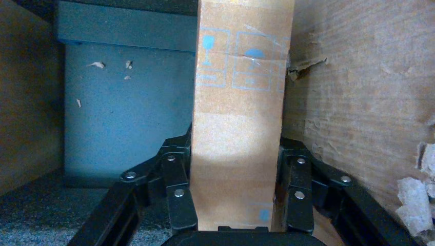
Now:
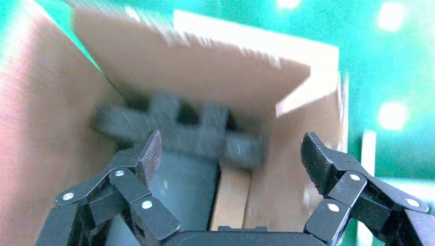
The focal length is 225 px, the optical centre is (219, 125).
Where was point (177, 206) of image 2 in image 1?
[150, 114]
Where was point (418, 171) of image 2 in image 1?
out of view
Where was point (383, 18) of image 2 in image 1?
out of view
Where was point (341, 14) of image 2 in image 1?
out of view
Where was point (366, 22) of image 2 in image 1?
out of view
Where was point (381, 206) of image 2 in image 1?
on the gripper
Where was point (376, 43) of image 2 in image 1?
out of view
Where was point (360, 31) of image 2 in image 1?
out of view
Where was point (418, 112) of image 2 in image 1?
out of view
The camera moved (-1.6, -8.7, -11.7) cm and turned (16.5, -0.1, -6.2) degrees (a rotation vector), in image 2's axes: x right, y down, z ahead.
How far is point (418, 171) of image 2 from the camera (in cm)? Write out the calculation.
Same point in image 1: out of view, so can't triangulate
Depth by eye ~ 48.1 cm
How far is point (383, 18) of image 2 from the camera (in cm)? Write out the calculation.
Same point in image 1: out of view, so can't triangulate
Depth by eye ~ 51.3 cm
